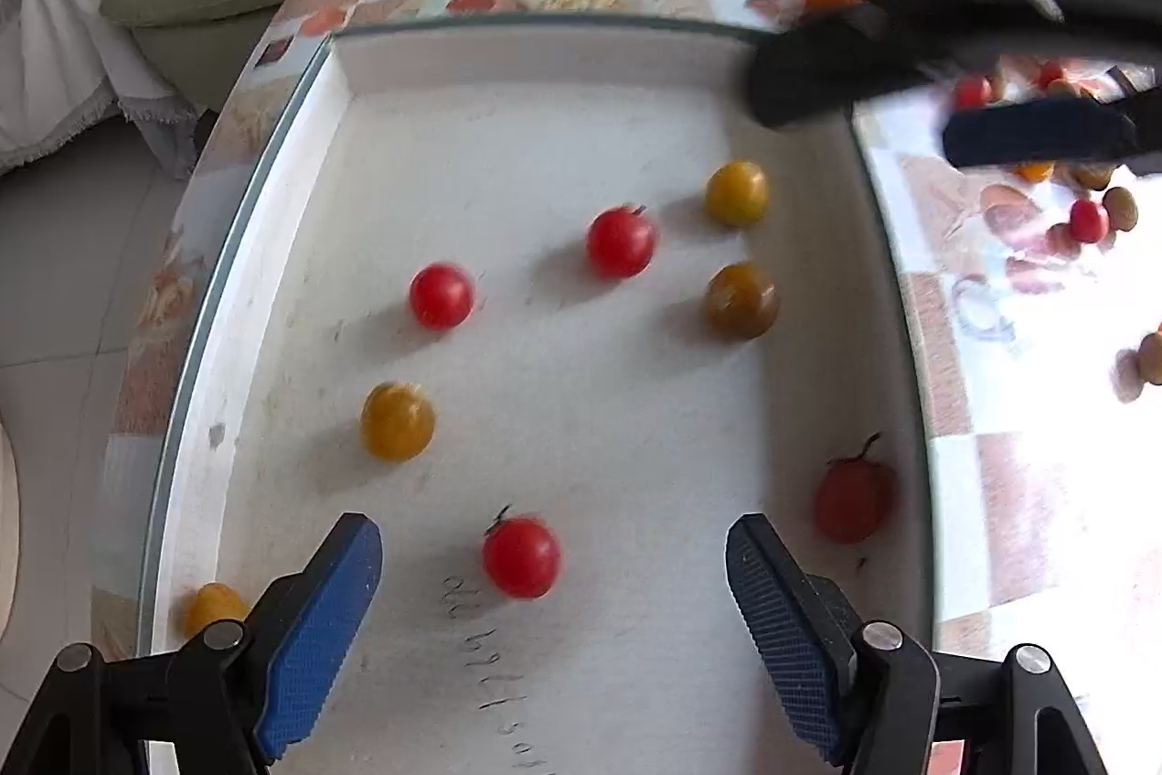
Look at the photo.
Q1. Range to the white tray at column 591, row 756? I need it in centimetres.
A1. roughly 12.6 centimetres

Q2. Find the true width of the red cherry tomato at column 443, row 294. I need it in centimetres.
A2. roughly 1.9 centimetres

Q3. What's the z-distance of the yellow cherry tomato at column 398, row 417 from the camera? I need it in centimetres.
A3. roughly 14.7 centimetres

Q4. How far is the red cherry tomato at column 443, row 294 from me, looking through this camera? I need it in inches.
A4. roughly 6.4 inches

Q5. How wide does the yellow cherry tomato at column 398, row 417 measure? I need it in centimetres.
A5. roughly 2.1 centimetres

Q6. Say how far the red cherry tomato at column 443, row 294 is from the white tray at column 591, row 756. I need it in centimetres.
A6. roughly 13.8 centimetres

